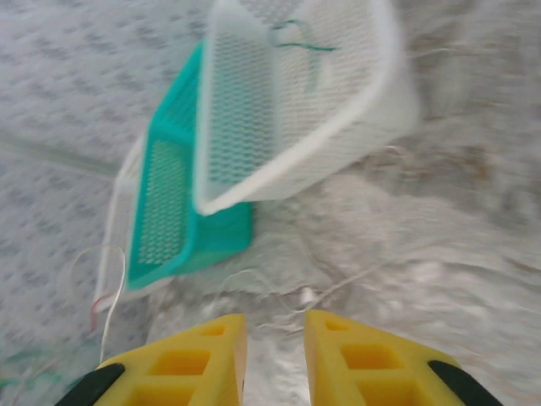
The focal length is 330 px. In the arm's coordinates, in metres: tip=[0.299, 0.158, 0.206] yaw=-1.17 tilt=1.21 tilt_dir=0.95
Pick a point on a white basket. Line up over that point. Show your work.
White basket: pixel (273, 135)
Where the gripper would land: (536, 348)
Gap right in the image ≈ -0.202 m
Gap up in the image ≈ 0.277 m
Image right, in the arm's axes = (cos(yaw), sin(yaw)) = (cos(-1.17), sin(-1.17)) = (0.390, -0.921)
Image up, in the arm's axes = (-sin(yaw), cos(yaw)) = (0.921, 0.390)
Move = gap right × image right + gap up × image up = -0.202 × (0.390, -0.921) + 0.277 × (0.921, 0.390) = (0.176, 0.294) m
Target = tip + move = (0.299, 0.158) + (0.176, 0.294) = (0.475, 0.452) m
Length of the move = √(0.176² + 0.294²) = 0.343 m
Lined up to begin with (within 0.02 m)? 0.343 ≥ 0.02, so no
